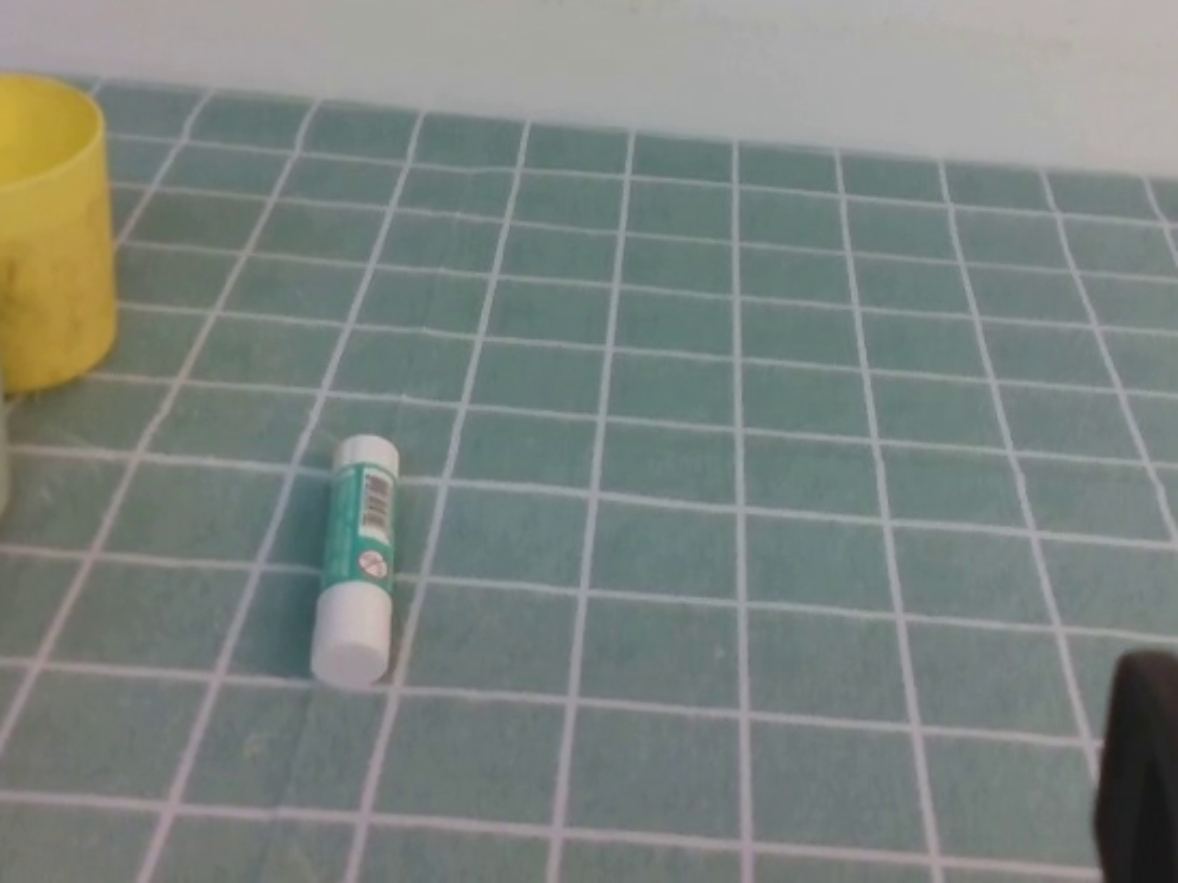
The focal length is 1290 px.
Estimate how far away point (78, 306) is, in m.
0.426
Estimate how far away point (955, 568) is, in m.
0.422
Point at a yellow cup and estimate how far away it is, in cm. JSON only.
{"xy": [48, 228], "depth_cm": 39.9}
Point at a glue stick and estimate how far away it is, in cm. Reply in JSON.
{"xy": [357, 555], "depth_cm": 37.2}
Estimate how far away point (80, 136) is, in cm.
43.2
